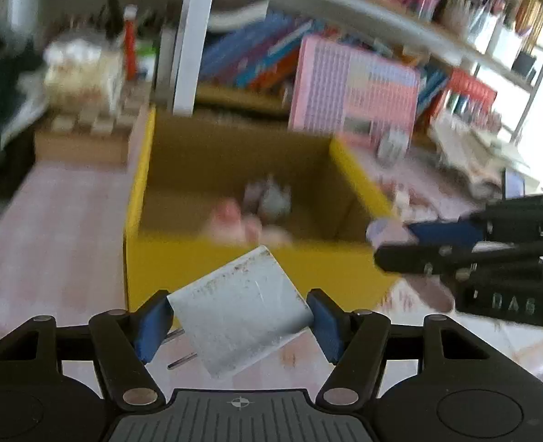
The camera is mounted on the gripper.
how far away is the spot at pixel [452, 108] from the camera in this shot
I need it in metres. Approx. 0.889 m
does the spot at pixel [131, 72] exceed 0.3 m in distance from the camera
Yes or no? Yes
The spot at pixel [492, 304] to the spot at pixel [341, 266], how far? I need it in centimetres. Approx. 15.3 cm
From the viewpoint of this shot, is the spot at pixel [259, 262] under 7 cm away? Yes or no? No
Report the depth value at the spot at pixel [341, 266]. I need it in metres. Approx. 0.264 m
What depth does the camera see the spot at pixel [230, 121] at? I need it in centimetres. Approx. 38.6 cm
